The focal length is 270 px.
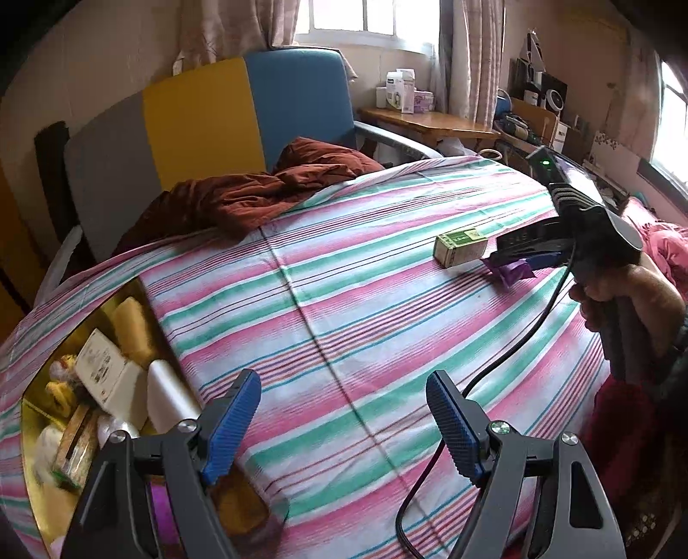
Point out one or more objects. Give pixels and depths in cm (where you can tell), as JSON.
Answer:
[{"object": "cluttered wooden desk", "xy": [430, 123], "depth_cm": 86.6}, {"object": "open gold box", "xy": [123, 294], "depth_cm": 22.3}, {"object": "rust-brown quilt", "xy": [258, 194], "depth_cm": 37.1}, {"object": "purple packet", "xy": [510, 273], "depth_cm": 26.9}, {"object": "black cable", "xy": [495, 366]}]

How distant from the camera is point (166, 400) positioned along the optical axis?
148 millimetres

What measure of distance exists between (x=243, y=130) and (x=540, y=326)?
0.949 m

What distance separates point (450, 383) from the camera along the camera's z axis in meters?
0.098

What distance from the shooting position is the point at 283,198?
1.288 ft

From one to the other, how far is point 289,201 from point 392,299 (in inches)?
9.24

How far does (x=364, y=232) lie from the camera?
35.6cm

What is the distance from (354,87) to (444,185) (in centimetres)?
101.9

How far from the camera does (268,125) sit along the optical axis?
738 mm

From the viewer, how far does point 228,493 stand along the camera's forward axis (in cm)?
14.6

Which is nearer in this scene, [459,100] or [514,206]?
[514,206]

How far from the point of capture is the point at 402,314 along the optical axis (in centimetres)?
25.9

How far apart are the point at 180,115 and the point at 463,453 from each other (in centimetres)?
101.0

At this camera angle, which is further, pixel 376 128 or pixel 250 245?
pixel 376 128

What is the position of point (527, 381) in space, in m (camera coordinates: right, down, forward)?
(0.175, 0.076, 0.197)

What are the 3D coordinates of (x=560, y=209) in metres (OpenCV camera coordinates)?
(0.186, -0.079, 0.158)

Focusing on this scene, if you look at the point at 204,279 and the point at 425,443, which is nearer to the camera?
the point at 425,443

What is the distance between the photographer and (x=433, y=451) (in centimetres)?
16.6
